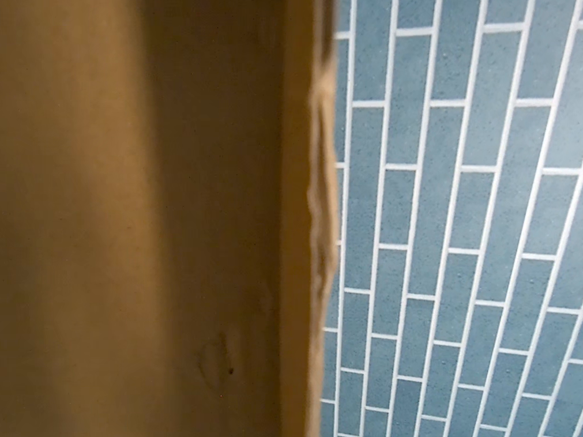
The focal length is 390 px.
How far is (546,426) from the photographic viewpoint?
51.8cm

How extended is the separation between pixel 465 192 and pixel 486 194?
22 mm

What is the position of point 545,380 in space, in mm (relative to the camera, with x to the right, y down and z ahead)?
(336, 202, 499)

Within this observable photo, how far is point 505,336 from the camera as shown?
495 mm

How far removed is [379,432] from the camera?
0.58 m

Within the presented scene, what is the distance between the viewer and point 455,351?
1.691ft

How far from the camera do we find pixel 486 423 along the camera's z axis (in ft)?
1.77

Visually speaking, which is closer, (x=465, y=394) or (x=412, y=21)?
(x=412, y=21)

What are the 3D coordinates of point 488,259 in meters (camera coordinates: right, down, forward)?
(0.237, 0.049, 0.472)

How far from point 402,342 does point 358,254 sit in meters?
0.14

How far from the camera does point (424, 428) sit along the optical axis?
22.16 inches

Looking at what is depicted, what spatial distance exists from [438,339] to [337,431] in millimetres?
230

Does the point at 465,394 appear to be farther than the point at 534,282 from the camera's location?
Yes

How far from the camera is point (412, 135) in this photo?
455 mm

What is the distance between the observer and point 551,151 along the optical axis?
0.43 metres

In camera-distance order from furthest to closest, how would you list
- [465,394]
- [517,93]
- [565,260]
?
1. [465,394]
2. [565,260]
3. [517,93]

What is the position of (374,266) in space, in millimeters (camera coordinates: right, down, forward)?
(108, 62, 508)

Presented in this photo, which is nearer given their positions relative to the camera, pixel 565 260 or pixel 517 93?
pixel 517 93

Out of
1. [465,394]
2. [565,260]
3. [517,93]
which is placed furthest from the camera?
[465,394]

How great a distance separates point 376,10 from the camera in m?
0.43

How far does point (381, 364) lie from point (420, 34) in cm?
38.8

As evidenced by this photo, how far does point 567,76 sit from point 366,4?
207 millimetres
